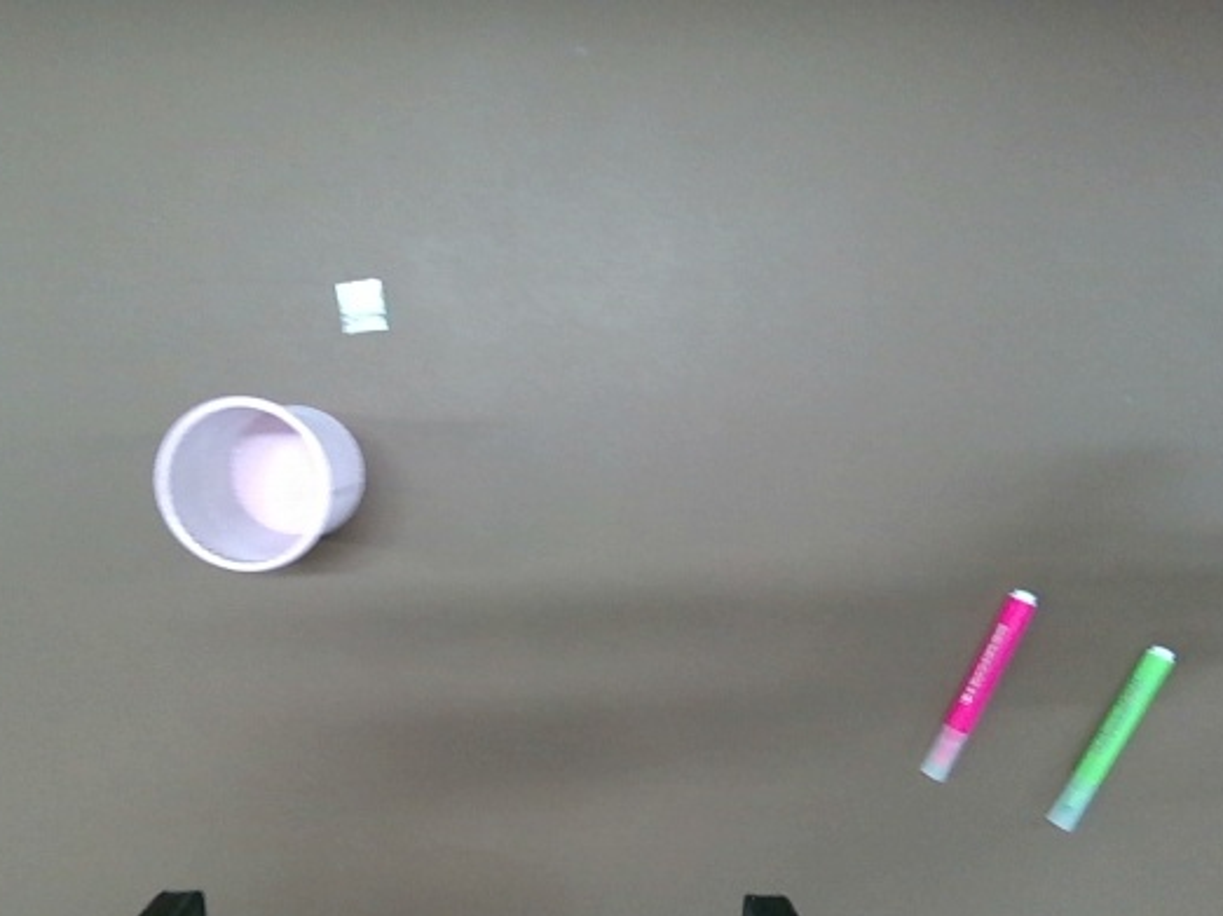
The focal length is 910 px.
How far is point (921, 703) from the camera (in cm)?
58.1
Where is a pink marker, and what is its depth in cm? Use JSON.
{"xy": [1020, 607], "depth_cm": 56.0}
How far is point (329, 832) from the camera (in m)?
0.604
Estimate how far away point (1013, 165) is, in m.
0.523
